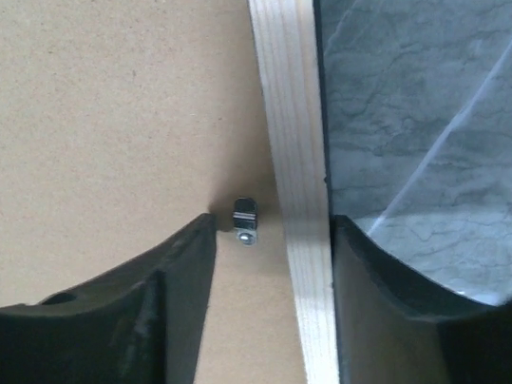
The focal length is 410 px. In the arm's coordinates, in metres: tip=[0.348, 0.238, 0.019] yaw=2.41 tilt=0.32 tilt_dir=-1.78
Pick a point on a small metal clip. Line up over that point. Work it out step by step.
Small metal clip: pixel (246, 209)
Going straight down, the gripper lands at: (274, 216)
Offset right in the picture ≈ -0.010 m
Offset up in the picture ≈ 0.005 m
Picture right, in the arm's axes = (cos(yaw), sin(yaw)) = (cos(2.41), sin(2.41)) = (-0.744, 0.668)
Picture up, in the arm's axes = (-sin(yaw), cos(yaw)) = (-0.668, -0.744)
Move = offset right * picture right + offset up * picture up = -0.010 * (-0.744, 0.668) + 0.005 * (-0.668, -0.744) = (0.004, -0.010) m
New position = tip + move = (0.348, 0.238) + (0.004, -0.010) = (0.352, 0.228) m
Length of the move = sqrt(0.004^2 + (-0.010)^2) = 0.011 m
Lined up before the move (within 0.02 m)? 0.011 < 0.02, so yes
